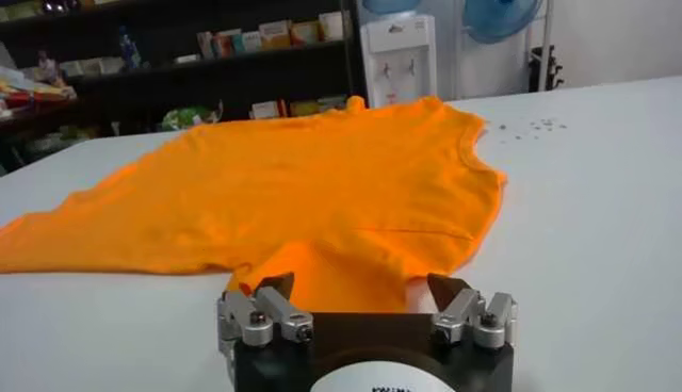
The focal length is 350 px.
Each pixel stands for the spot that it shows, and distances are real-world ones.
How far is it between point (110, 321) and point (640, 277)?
0.369 metres

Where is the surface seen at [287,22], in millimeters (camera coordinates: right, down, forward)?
(-277, -849, 1686)

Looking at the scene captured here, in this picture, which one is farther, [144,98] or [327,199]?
[144,98]

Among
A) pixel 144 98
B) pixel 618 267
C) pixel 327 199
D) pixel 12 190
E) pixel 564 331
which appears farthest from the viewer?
pixel 144 98

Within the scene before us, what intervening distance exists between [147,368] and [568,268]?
0.926 ft

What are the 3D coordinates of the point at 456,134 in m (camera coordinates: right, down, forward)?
(0.146, -0.085, 0.461)

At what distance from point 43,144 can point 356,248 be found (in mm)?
2710

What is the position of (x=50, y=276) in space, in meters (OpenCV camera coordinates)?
(-0.279, 0.072, 0.331)

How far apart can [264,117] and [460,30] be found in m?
1.054

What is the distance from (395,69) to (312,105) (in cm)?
54.1

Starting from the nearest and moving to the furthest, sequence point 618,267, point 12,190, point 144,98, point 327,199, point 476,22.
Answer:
point 618,267 < point 327,199 < point 12,190 < point 476,22 < point 144,98

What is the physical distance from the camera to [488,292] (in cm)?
22.9

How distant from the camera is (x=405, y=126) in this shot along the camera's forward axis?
1.739 feet

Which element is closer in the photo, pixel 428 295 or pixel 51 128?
pixel 428 295

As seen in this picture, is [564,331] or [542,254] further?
[542,254]

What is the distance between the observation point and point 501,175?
0.342 metres

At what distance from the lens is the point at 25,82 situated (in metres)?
1.620

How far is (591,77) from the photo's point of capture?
5.475 feet

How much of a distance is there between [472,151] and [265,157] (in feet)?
0.927

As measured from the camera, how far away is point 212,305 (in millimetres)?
261

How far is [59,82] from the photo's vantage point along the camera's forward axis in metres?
1.699

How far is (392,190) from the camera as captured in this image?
366mm

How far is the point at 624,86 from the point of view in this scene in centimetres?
53.8
